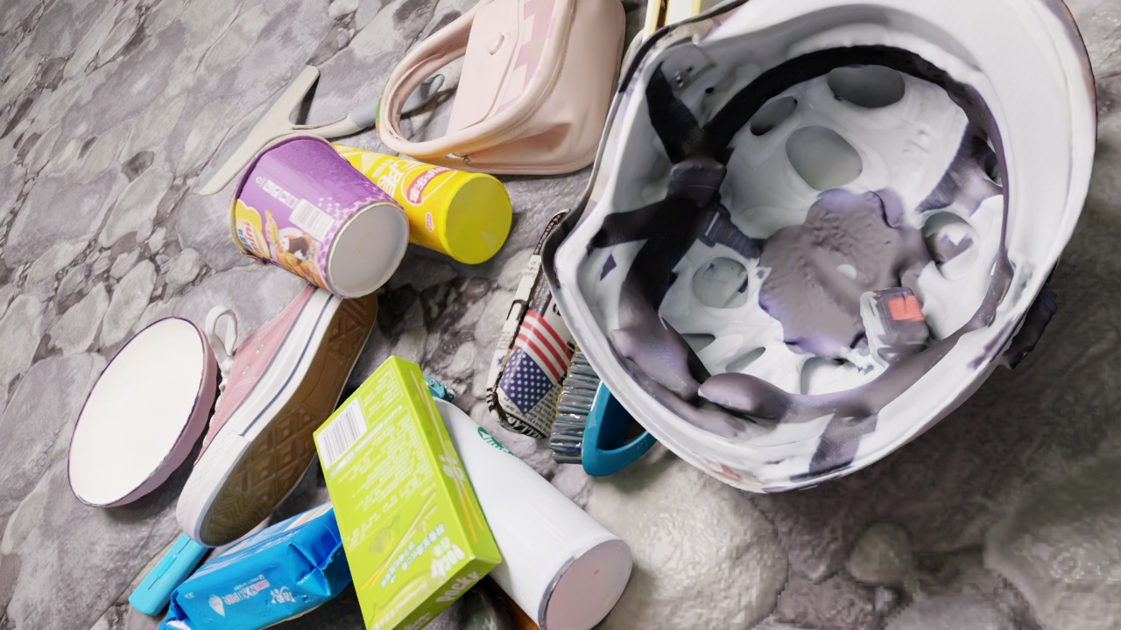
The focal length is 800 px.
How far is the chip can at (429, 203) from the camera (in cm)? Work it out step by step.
Opposite edges: (338, 153), (505, 188)
Physical size across the view ≈ 14.7 cm
Size in pixels = √((505 − 338)² + (188 − 153)²) = 171 px
Depth = focal length × physical size ÷ size in pixels = 800 × 14.7 ÷ 171 = 68.8 cm
